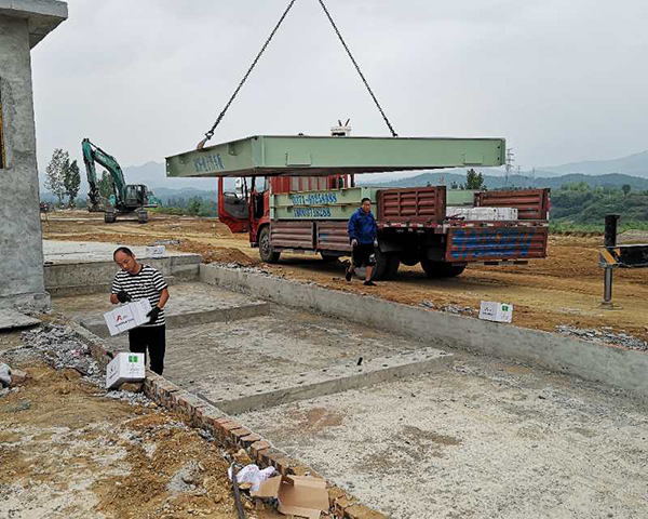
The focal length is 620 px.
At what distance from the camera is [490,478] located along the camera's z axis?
13.9 feet

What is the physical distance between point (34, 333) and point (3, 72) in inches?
138

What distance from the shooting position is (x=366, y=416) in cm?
550

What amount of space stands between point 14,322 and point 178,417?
12.5 feet

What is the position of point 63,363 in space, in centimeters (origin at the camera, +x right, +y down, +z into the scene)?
(-262, 105, 623)

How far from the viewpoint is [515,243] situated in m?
11.6

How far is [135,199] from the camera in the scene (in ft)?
114

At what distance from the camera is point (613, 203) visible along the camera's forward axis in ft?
125

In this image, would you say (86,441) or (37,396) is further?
(37,396)

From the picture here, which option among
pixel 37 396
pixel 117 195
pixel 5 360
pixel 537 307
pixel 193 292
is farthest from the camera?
pixel 117 195

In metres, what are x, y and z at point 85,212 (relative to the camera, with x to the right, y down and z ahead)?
(-19.46, -3.84, 50.59)

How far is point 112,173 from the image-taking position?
3272 centimetres

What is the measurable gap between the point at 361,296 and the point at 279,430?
462 cm

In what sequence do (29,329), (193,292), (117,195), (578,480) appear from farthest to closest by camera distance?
(117,195), (193,292), (29,329), (578,480)

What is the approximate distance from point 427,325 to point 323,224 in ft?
18.7

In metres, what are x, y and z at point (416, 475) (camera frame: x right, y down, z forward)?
(0.64, 1.50, 4.31)

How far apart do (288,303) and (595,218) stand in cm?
2914

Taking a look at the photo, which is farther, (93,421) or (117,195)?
(117,195)

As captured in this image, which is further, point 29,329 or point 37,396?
point 29,329

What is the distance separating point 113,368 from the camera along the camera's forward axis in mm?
5477

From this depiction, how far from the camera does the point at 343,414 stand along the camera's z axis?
219 inches

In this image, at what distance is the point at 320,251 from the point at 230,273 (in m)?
2.16

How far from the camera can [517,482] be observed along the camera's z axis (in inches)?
164
